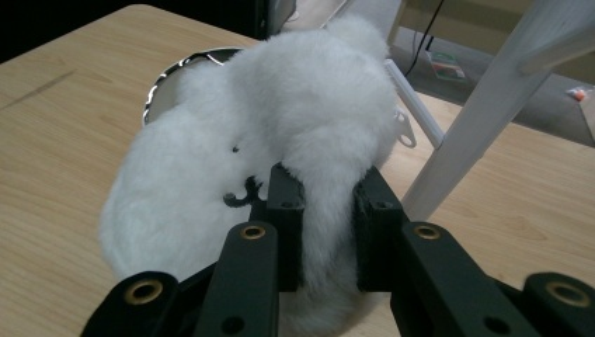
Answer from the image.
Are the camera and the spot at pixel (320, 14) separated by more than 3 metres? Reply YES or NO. NO
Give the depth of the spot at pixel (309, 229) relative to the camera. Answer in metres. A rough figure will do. 0.08 metres
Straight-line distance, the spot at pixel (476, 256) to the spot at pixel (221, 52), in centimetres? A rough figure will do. 28 centimetres
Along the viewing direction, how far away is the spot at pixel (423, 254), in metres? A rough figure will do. 0.06 metres
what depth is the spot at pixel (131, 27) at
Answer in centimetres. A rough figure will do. 46 centimetres
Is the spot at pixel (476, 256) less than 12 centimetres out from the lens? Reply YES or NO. NO
